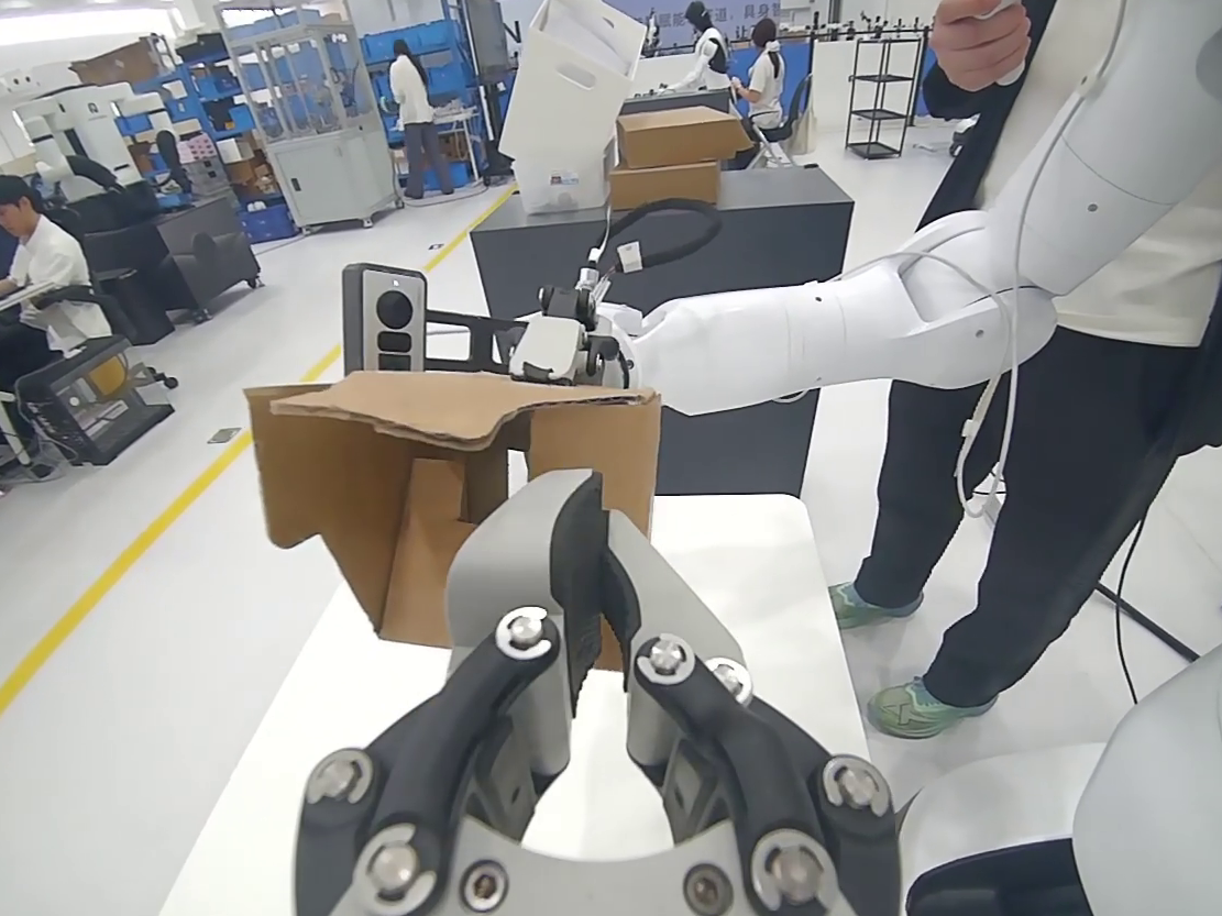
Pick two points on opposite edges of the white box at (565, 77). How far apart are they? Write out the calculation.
Physical size ≈ 20.7 cm
Edge pixels: (519, 66), (630, 94)
Size in pixels = √((630 - 519)² + (94 - 66)²) = 114 px
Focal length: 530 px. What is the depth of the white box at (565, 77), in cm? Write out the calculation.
Depth = focal length · physical size / size in pixels = 530 · 20.7 / 114 = 96.2 cm
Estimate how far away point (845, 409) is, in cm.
203.1
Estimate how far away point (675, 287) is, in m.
1.067
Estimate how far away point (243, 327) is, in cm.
345.7
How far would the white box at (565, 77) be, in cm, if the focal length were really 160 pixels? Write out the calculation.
Depth = focal length · physical size / size in pixels = 160 · 20.7 / 114 = 29.1 cm
